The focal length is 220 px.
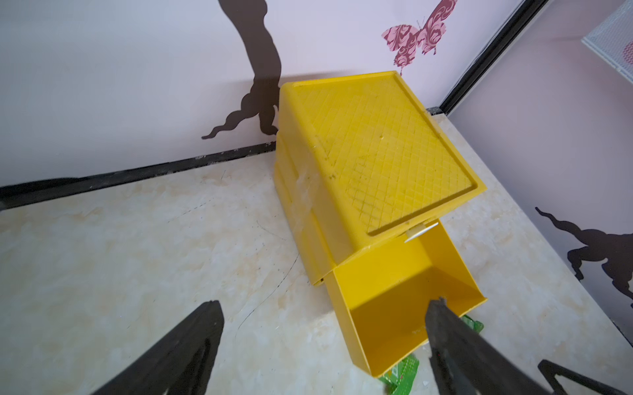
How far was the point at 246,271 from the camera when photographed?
36.4 centimetres

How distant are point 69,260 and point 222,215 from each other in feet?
0.69

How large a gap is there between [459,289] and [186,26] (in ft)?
1.69

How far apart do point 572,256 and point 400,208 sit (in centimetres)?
70.0

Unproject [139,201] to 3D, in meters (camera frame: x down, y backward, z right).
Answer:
(0.020, -0.376, -0.306)

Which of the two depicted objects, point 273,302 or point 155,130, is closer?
point 273,302

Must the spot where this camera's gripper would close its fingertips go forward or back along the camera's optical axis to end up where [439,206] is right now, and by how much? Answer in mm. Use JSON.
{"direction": "forward", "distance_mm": 134}

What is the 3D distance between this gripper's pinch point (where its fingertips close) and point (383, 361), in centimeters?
20.4

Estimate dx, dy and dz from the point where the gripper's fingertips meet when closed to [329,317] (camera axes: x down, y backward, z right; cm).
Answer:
(14.7, -26.5, 1.8)

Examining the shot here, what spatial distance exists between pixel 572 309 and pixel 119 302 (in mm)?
846

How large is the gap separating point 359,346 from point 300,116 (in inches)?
9.44

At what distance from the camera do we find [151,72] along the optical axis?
1.060 feet

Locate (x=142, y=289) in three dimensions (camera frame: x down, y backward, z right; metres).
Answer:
(0.138, -0.322, -0.257)

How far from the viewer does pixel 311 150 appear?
23.0cm

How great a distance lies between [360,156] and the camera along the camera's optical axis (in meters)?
0.24

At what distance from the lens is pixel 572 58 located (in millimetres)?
502

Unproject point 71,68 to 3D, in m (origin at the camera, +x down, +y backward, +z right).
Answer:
(-0.144, -0.284, -0.318)

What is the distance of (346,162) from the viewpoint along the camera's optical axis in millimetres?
233

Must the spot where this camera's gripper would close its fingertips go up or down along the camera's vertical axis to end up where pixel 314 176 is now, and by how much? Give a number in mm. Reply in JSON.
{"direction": "up", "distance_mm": 63}

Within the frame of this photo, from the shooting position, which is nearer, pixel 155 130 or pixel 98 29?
pixel 98 29

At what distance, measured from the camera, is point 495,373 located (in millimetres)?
60

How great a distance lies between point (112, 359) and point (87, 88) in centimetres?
34.0

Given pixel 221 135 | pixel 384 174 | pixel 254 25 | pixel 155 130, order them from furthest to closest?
pixel 221 135 > pixel 155 130 > pixel 254 25 > pixel 384 174

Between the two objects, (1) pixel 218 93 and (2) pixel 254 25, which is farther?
(1) pixel 218 93

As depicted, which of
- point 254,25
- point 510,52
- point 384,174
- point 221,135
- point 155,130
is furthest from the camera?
point 510,52

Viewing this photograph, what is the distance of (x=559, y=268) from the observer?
52.1 cm

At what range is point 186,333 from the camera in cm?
7.4
